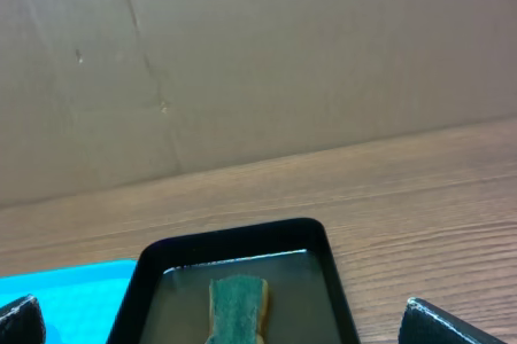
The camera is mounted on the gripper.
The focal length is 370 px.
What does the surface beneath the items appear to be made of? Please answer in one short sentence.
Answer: It appears to be made of wood or a wood-look material.
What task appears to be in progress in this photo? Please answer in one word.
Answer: Grasping
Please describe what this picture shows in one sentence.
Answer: A black tray holding a green and yellowish object rests on a wood-grained surface beside a bright blue item, with a plain greyish-brown surface behind and dark gripper tips at the lower corners.
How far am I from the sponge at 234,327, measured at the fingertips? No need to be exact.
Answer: About 21 cm straight-line.
